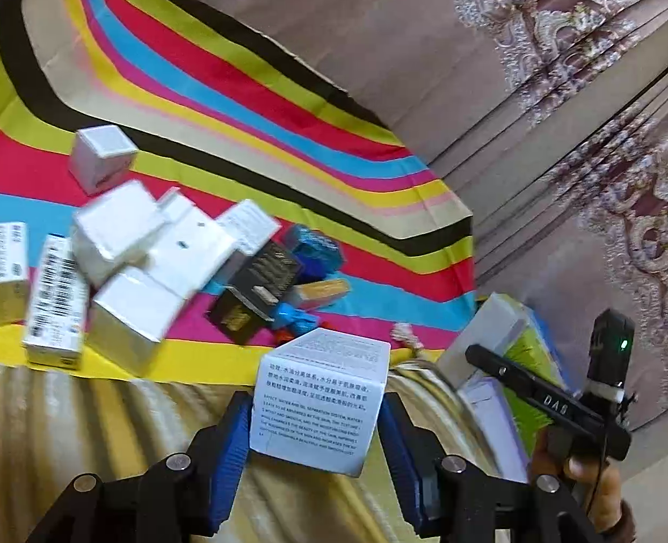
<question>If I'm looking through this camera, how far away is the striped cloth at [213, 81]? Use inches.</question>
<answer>19.5 inches</answer>
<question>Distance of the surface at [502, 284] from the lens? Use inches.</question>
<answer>45.1 inches</answer>
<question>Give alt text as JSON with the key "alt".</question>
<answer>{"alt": "A gripper holding a small white printed box in front of a pile of boxes on a colorful striped cloth"}</answer>
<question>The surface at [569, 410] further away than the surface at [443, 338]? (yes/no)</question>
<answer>no</answer>
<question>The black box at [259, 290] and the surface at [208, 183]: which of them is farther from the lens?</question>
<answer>the surface at [208, 183]</answer>
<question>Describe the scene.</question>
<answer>A black gripper with blue finger pads holds a small white box with printed text. Behind it, several white boxes, a black box and some small colorful items lie on a brightly striped cloth. On the right, a hand holds a black device with a green light, in front of patterned drapery.</answer>
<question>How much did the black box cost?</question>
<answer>Can't tell from a photo.</answer>
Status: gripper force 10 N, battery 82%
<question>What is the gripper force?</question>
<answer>10 N</answer>
